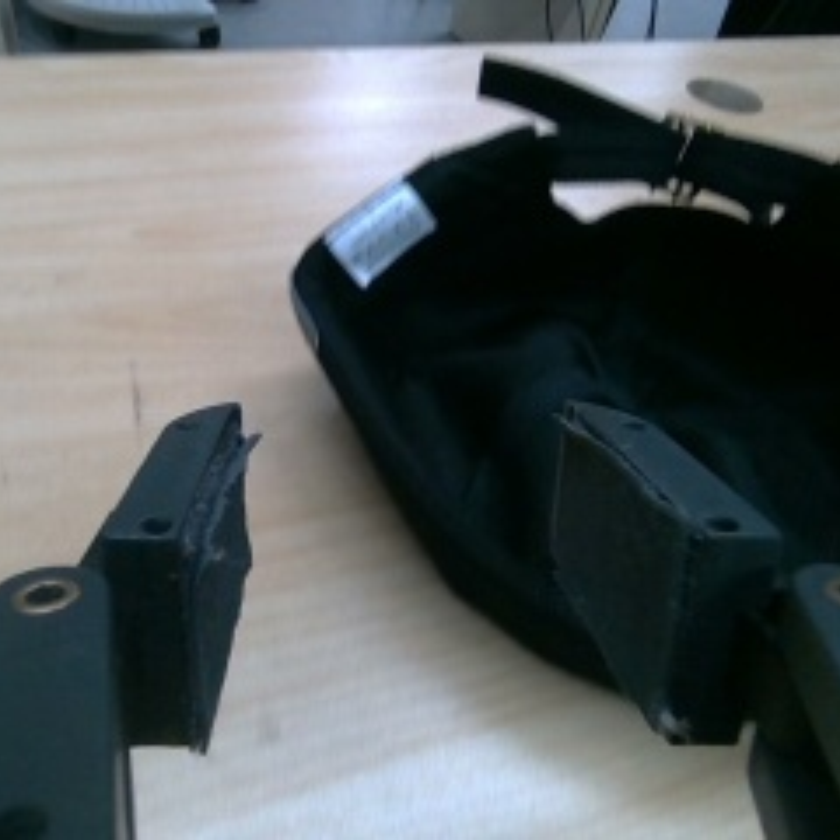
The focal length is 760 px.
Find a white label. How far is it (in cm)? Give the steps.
Position in the image: (390, 218)
Opposite edges: (340, 265), (419, 196)
Apparent span = √((419 − 340)² + (265 − 196)²) = 105 px
True span ≈ 3.2 cm
Distance = focal length × true span / apparent span = 760 × 3.2 / 105 = 23.2 cm
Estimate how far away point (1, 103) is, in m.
0.386
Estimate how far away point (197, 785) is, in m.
0.178
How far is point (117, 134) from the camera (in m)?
0.376
